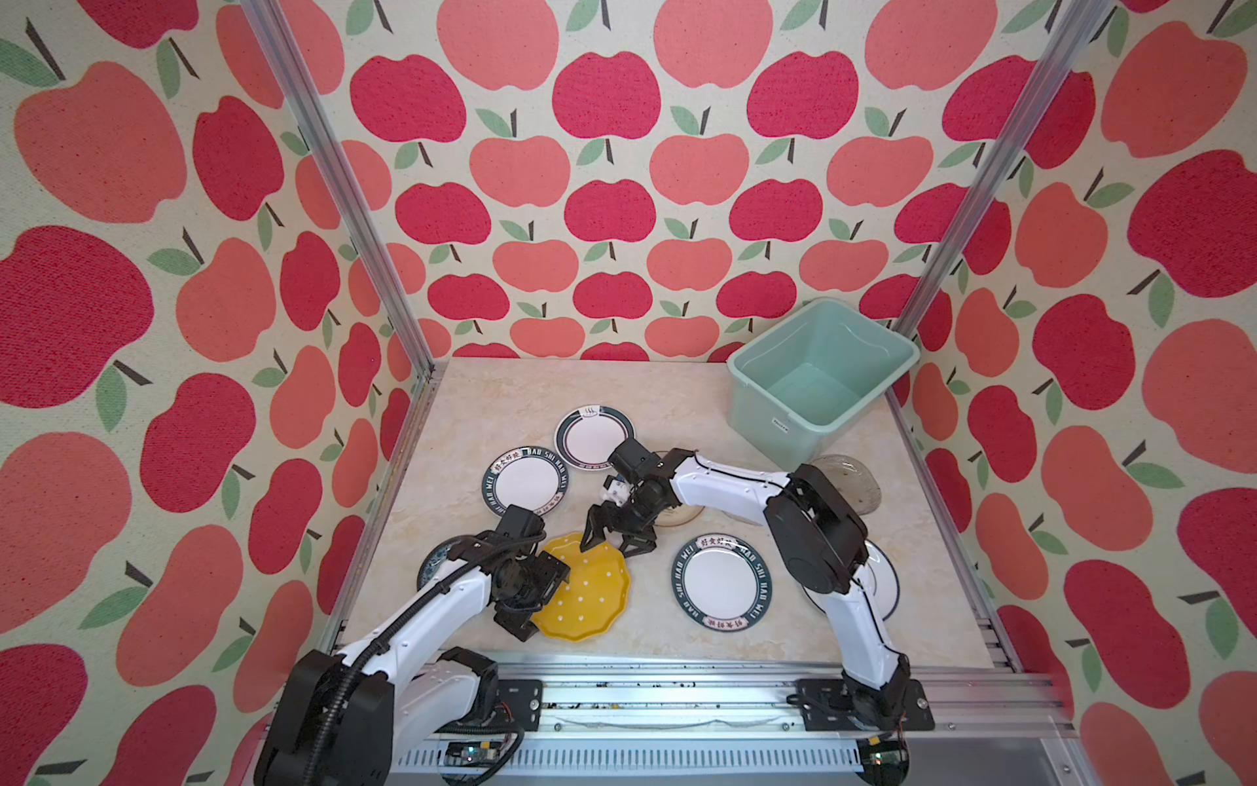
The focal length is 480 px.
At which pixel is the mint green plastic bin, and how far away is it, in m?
(787, 391), 1.192 m
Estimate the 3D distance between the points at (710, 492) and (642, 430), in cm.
46.5
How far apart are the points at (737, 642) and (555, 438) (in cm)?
54.5
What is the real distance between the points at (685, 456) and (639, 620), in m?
0.33
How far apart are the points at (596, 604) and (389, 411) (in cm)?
64.8
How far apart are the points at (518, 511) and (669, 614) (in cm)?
34.4
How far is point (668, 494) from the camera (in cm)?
72.2
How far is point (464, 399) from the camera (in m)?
1.17
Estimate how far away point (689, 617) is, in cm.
82.5
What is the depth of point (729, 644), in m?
0.82
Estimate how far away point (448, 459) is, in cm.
106.3
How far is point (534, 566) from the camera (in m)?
0.79
